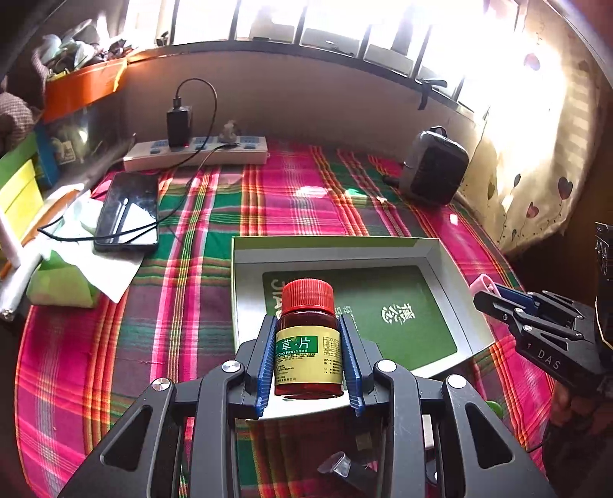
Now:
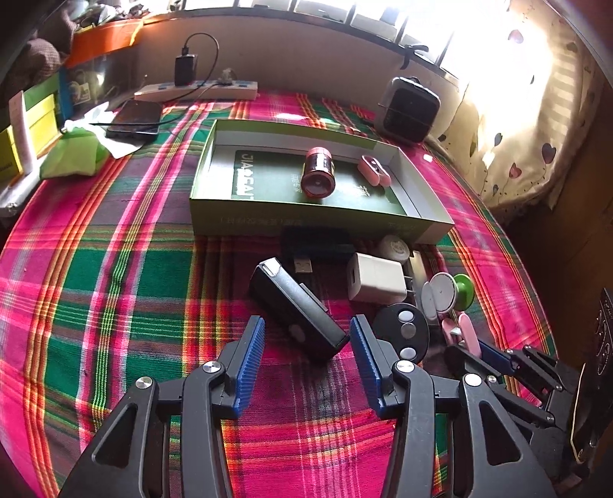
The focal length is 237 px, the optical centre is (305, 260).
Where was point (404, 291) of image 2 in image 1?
hidden
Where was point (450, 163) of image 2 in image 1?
[472, 215]
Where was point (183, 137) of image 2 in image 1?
[192, 247]
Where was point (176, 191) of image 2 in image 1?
[205, 352]
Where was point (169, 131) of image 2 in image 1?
[172, 233]
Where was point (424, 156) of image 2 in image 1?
[451, 218]
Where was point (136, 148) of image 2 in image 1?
[136, 267]
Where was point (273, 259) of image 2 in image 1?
[343, 459]
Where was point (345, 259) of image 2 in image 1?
hidden
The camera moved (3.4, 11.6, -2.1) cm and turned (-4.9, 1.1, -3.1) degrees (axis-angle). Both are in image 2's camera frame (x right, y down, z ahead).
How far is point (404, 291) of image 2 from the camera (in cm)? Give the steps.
In image 1: hidden, so can't triangulate
Estimated depth: about 15.8 cm
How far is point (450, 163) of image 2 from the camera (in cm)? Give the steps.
In image 1: (472, 215)
Lens distortion: too large to triangulate
Estimated depth: about 46.4 cm
